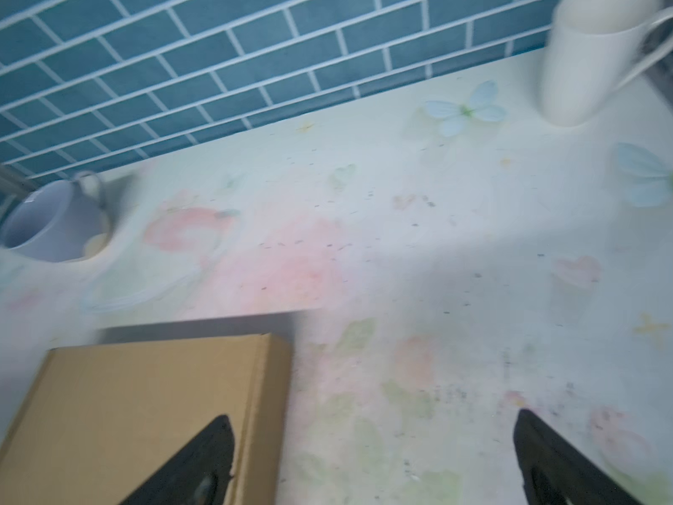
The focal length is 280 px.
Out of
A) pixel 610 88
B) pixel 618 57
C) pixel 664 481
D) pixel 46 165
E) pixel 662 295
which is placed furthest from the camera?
pixel 46 165

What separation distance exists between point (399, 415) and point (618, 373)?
0.18 meters

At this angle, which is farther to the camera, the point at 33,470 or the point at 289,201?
the point at 289,201

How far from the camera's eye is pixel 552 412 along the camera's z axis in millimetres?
211

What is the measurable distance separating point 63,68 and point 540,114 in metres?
0.74

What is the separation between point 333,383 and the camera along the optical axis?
0.936 ft

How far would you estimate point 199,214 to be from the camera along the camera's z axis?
494 mm

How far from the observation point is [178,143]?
64.1 centimetres

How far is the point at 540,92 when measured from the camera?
13.36 inches

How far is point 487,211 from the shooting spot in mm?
315

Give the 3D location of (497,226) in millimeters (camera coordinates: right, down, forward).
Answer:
(181, -27, 302)

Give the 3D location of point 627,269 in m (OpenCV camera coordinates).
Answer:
(0.274, 0.014, 0.238)

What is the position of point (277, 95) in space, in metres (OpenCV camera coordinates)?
(-0.104, -0.265, 0.541)

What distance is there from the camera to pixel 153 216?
534 millimetres

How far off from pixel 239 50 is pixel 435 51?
0.32 metres

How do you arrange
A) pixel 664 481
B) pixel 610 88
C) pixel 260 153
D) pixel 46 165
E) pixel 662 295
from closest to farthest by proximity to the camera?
pixel 664 481
pixel 662 295
pixel 610 88
pixel 260 153
pixel 46 165

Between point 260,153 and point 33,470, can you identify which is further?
point 260,153

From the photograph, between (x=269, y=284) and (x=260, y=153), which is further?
(x=260, y=153)

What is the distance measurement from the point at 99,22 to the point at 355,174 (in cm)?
43.1

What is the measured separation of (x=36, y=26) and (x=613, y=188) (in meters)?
0.80

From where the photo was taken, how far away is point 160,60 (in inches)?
20.02

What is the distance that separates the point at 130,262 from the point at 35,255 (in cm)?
11.9

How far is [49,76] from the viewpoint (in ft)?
1.79
